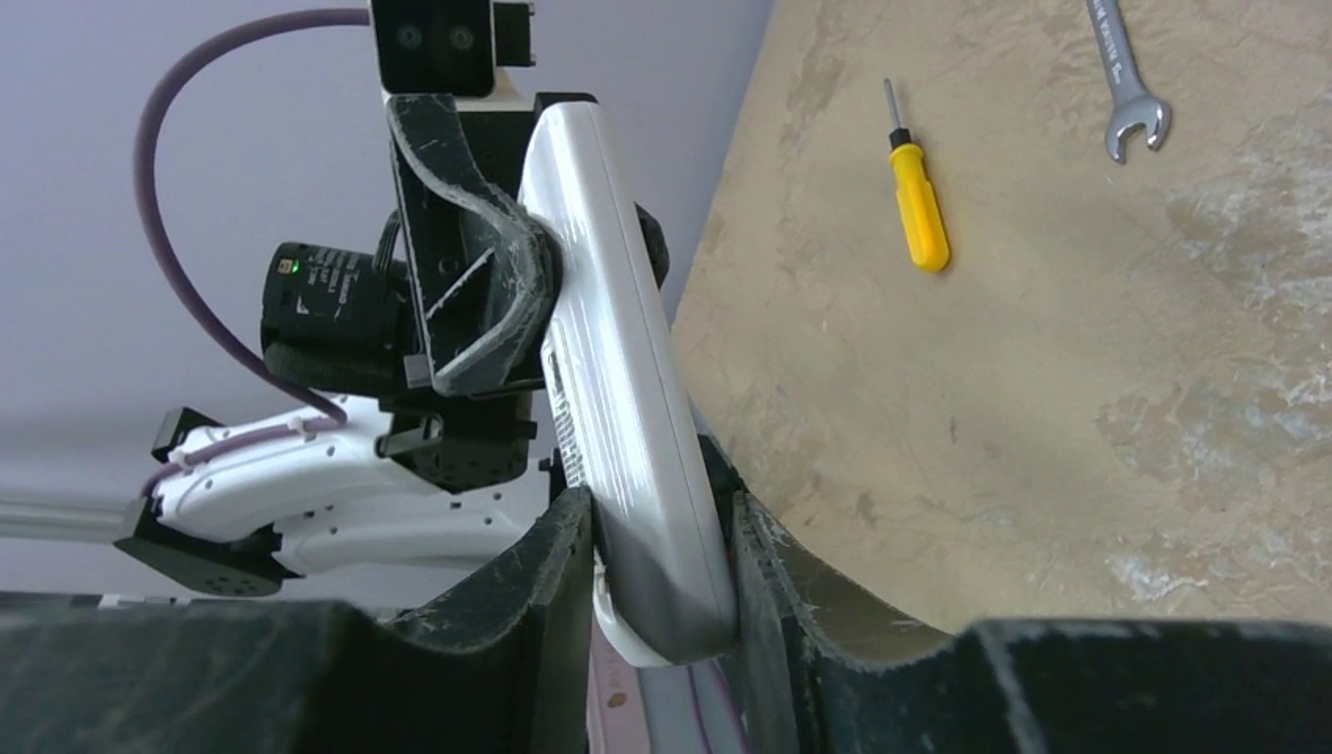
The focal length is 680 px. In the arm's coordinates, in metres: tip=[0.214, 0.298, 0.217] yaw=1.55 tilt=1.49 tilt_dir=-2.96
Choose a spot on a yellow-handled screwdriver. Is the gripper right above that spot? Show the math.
Yellow-handled screwdriver: at (918, 204)
Spot straight below the gripper: (1255, 590)
Offset right in the picture ≈ -0.070 m
Offset up in the picture ≈ 0.224 m
Picture right, in the arm's axes = (cos(yaw), sin(yaw)) = (cos(1.55), sin(1.55)) = (0.021, 1.000)
Picture up, in the arm's axes = (-sin(yaw), cos(yaw)) = (-1.000, 0.021)
Move = offset right × picture right + offset up × picture up = -0.070 × (0.021, 1.000) + 0.224 × (-1.000, 0.021) = (-0.225, -0.065) m
Goal = tip + move = (0.214, 0.298) + (-0.225, -0.065) = (-0.011, 0.233) m
Length of the move = √((-0.225)² + (-0.065)²) = 0.234 m
Lined up (within 0.02 m)? 0.234 ≥ 0.02, so no
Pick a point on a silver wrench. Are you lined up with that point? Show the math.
Silver wrench: at (1139, 110)
Spot straight below the gripper: (1255, 590)
Offset right in the picture ≈ 0.037 m, ignoring height (the point only appears left of the landing spot because of the viewpoint)
Offset up in the picture ≈ 0.181 m
Picture right, in the arm's axes = (cos(yaw), sin(yaw)) = (cos(1.55), sin(1.55)) = (0.021, 1.000)
Picture up, in the arm's axes = (-sin(yaw), cos(yaw)) = (-1.000, 0.021)
Move = offset right × picture right + offset up × picture up = 0.037 × (0.021, 1.000) + 0.181 × (-1.000, 0.021) = (-0.180, 0.041) m
Goal = tip + move = (0.214, 0.298) + (-0.180, 0.041) = (0.034, 0.339) m
Length of the move = √((-0.180)² + 0.041²) = 0.185 m
Lined up (within 0.02 m)? 0.185 ≥ 0.02, so no
